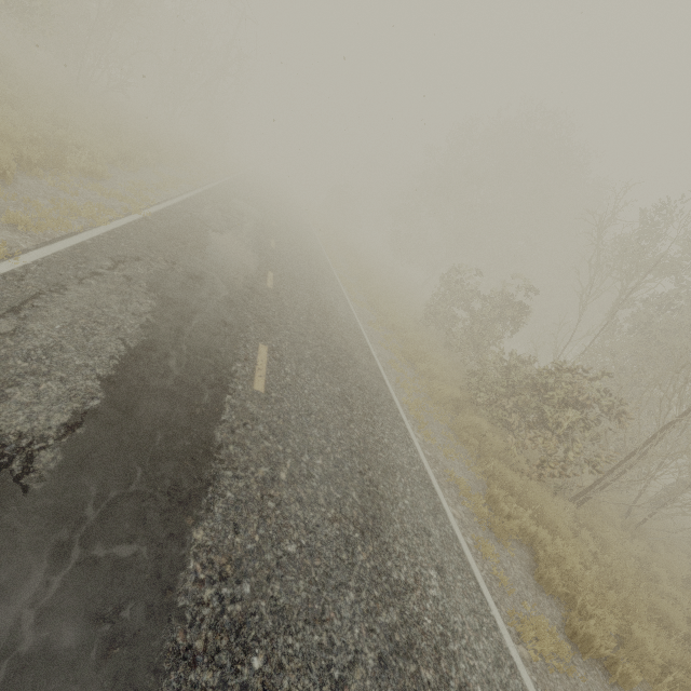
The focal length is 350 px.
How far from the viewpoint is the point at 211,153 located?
29.0m

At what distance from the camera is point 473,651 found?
377 cm

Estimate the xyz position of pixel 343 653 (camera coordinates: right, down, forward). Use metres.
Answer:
(-0.01, 2.62, 2.93)

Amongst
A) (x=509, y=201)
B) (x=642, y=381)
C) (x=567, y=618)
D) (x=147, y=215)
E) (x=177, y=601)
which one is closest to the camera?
(x=177, y=601)

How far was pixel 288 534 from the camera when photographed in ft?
11.7

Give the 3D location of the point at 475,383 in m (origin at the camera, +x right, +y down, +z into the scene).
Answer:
(4.54, 1.34, 12.06)

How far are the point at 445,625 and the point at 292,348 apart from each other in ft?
16.8

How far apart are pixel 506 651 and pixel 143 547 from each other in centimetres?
428

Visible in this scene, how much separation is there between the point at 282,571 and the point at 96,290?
4.71m

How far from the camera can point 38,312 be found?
4.19m

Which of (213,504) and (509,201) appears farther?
(509,201)

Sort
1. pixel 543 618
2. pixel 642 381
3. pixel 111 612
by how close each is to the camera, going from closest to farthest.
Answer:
pixel 111 612
pixel 543 618
pixel 642 381

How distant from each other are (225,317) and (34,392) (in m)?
3.57

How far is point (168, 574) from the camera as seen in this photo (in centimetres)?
267

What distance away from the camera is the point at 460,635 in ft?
12.6

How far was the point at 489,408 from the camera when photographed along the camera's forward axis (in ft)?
35.7

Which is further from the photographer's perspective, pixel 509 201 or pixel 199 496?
pixel 509 201

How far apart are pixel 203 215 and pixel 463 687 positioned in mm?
13367

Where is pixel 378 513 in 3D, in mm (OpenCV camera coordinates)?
(444, 2263, 4656)

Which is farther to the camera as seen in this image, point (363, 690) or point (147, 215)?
point (147, 215)

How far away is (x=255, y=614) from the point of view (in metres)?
2.78

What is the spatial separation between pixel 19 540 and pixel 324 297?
10.6 metres

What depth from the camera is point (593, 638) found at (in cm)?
507
